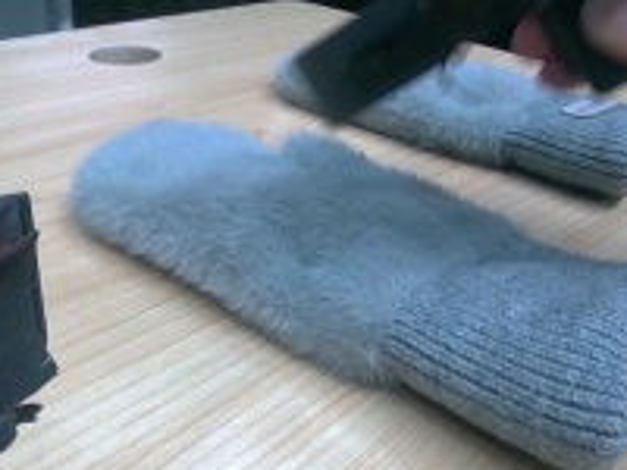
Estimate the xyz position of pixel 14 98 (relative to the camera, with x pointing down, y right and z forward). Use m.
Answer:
(-0.079, -0.173, 0.386)

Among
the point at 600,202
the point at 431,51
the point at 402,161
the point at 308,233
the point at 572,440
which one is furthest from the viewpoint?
the point at 402,161

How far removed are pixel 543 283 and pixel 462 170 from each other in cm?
15.5

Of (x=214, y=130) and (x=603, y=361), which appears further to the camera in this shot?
(x=214, y=130)

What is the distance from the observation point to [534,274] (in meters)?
0.190

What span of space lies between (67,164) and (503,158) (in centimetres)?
20.8

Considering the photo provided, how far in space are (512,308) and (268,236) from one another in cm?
8.0

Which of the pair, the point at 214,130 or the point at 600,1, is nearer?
the point at 600,1

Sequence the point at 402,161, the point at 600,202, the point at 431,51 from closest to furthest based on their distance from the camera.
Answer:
the point at 431,51 < the point at 600,202 < the point at 402,161

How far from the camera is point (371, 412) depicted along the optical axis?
7.37 inches

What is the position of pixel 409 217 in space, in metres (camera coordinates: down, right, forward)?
(-0.006, 0.032, 0.231)

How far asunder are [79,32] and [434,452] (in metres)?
0.458

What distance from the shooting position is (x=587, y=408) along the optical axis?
152mm

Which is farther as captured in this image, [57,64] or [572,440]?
[57,64]

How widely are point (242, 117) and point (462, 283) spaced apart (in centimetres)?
22.1

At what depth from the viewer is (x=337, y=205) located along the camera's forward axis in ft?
0.753

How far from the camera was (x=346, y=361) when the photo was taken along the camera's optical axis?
7.70 inches

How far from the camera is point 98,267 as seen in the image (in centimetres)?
24.0

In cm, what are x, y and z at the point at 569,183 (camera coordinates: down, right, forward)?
(-2.5, 12.2, 32.7)

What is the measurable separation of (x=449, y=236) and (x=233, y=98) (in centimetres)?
21.9

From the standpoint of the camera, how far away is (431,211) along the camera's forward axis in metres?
0.237

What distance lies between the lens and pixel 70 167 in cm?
31.1

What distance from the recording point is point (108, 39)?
0.513 m
